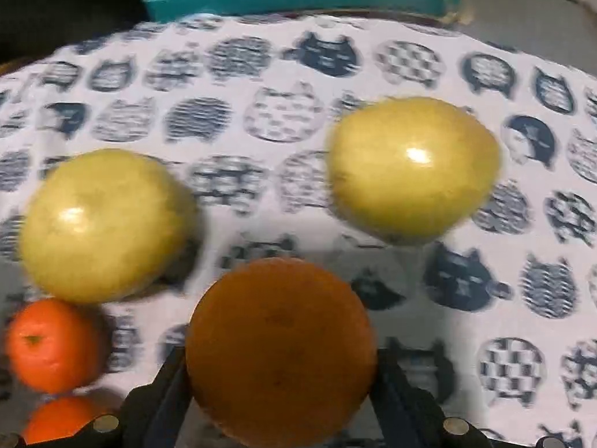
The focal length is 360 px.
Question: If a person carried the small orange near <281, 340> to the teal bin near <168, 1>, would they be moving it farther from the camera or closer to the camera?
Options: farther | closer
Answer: farther

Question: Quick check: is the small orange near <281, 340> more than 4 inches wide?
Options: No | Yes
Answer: No

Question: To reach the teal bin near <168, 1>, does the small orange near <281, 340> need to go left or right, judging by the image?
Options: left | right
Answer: left

